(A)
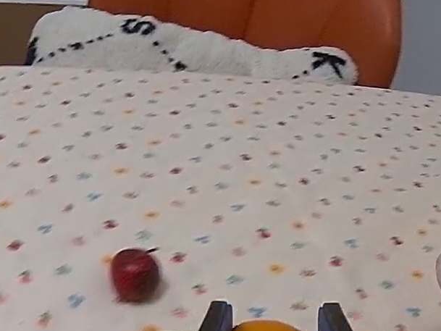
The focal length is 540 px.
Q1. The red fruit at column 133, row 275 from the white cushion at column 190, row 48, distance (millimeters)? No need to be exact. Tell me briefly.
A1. 543 mm

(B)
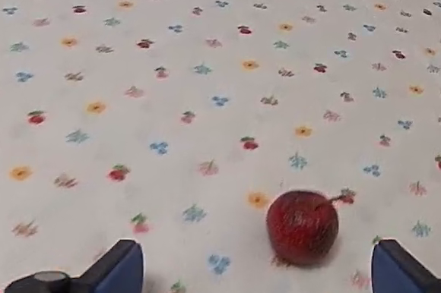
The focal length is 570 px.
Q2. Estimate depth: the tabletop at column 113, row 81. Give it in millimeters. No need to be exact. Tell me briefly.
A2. 247 mm or so.

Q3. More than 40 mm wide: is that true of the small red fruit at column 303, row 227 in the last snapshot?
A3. no

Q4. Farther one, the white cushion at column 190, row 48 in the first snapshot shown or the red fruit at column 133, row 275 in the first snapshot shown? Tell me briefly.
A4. Probably the white cushion.

